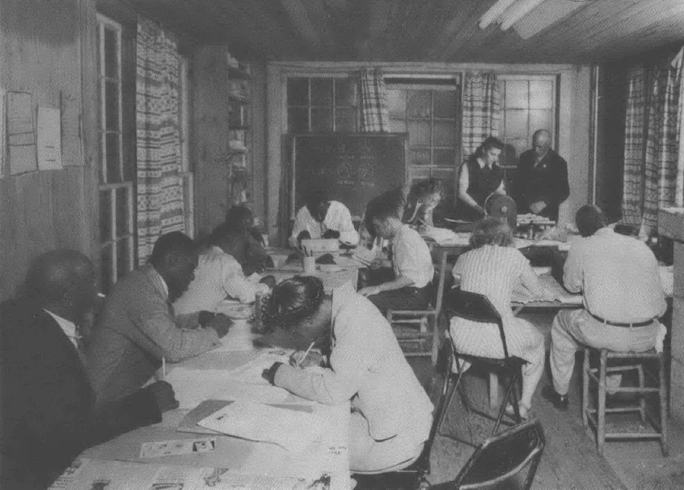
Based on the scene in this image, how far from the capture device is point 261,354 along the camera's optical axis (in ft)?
9.96

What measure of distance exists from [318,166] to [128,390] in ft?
18.5

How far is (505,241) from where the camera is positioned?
4.38 metres

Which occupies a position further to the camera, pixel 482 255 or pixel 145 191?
pixel 145 191

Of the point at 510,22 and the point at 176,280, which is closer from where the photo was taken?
the point at 176,280

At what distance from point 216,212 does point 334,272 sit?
7.57ft

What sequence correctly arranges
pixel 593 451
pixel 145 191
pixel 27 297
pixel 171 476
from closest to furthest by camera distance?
pixel 171 476 < pixel 27 297 < pixel 593 451 < pixel 145 191

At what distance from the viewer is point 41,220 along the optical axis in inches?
124

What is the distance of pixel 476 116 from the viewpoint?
27.9 feet

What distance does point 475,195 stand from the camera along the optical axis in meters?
7.74

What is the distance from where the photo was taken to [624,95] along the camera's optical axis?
27.9 ft

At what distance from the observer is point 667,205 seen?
7.20 meters

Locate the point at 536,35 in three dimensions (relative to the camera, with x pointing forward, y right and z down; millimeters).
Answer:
(6602, 1848, -1987)

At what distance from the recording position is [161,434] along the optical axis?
7.27ft

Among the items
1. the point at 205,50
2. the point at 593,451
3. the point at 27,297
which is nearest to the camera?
the point at 27,297

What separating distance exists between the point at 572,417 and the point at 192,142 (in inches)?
169

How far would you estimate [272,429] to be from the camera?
7.27 feet

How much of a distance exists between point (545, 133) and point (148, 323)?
5897 mm

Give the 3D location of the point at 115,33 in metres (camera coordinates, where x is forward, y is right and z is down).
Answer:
(4.77, -1.56, -1.45)

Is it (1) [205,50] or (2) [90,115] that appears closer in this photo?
(2) [90,115]

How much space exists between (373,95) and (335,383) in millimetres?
6379

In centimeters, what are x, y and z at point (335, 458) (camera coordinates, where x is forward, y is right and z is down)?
(205, -2, 63)

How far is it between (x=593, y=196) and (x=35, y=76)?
731 cm
